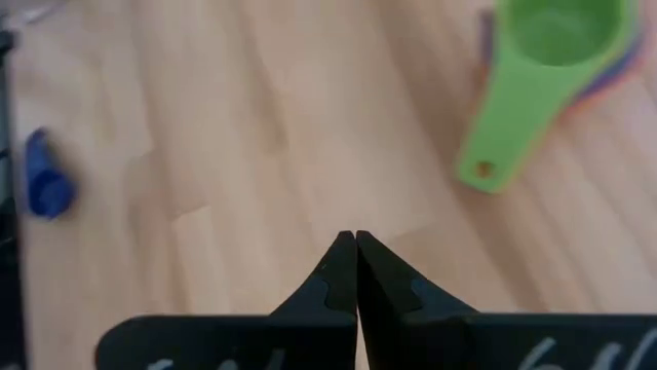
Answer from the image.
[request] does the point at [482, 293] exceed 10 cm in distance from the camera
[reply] yes
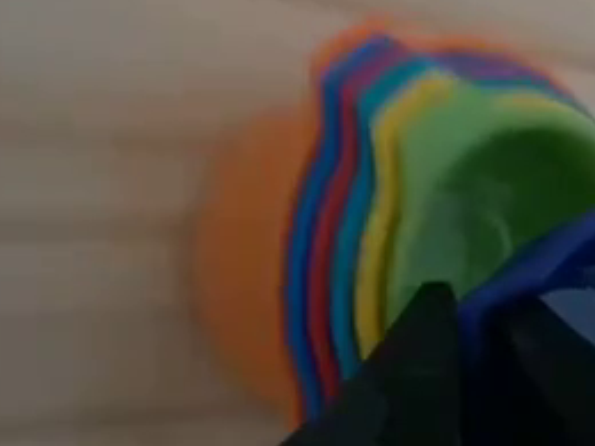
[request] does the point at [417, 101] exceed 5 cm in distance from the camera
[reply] yes
